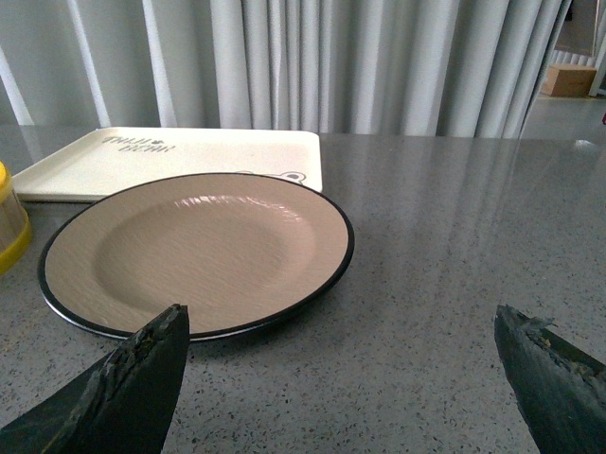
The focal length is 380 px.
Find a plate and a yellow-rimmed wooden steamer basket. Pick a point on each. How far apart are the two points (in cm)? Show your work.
Plate: at (242, 248), depth: about 32.4 cm
Yellow-rimmed wooden steamer basket: at (15, 229), depth: about 33.4 cm
Offset in the image plane: about 20.6 cm
Depth offset = 33.4 - 32.4 = 1.0 cm
Straight-line distance = sqrt(offset in the image plane^2 + depth offset^2) = sqrt(20.6^2 + 1.0^2) = 20.6 cm
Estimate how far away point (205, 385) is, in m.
0.23
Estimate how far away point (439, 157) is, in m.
0.61
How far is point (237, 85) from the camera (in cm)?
66.3
